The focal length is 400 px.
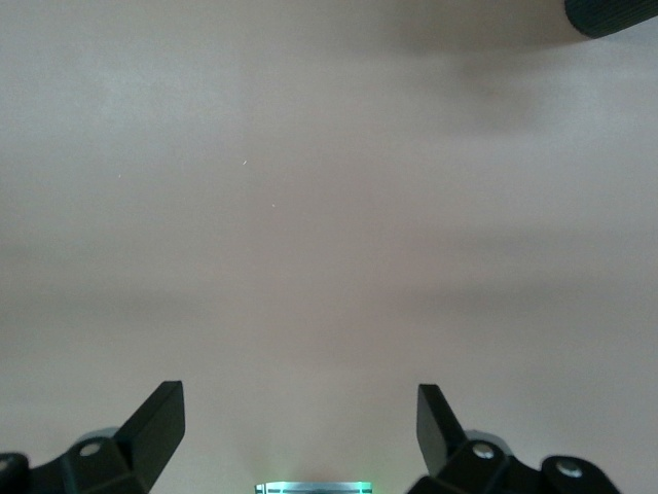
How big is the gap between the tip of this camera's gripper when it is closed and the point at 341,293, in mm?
416

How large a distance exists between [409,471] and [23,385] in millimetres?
636

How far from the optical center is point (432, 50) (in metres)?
0.497

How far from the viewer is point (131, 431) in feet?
0.377

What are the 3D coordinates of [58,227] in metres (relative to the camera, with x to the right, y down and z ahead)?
(-0.385, -0.029, 0.556)

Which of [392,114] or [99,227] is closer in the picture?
[392,114]

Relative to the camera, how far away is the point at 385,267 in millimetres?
569

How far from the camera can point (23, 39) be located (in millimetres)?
495

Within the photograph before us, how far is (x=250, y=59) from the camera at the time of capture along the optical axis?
0.500 metres

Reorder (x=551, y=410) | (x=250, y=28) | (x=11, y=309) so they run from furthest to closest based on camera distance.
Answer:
(x=551, y=410), (x=11, y=309), (x=250, y=28)

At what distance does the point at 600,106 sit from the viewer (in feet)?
1.684

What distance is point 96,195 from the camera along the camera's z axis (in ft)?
1.784

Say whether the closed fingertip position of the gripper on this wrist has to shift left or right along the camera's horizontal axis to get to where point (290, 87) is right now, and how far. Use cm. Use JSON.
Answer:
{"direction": "left", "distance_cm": 4.2}

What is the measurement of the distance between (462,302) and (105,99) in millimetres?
561

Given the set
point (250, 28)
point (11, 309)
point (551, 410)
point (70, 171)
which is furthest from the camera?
point (551, 410)

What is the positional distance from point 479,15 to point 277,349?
52.6 cm

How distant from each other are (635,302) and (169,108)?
2.343ft

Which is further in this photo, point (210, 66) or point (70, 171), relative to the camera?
point (70, 171)

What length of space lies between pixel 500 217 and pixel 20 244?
26.75 inches

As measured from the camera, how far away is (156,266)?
570 mm

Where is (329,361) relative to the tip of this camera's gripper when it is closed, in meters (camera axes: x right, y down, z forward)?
(0.008, 0.113, 0.443)

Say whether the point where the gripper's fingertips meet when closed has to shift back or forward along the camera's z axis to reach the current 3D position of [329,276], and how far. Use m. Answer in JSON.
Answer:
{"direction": "forward", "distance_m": 0.409}

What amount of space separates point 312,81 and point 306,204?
0.158 meters

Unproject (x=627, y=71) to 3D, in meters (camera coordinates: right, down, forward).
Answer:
(0.378, -0.226, 0.503)

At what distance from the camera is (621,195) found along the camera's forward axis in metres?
0.542

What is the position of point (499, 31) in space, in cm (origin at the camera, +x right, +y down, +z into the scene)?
(20.9, -27.1, 49.1)
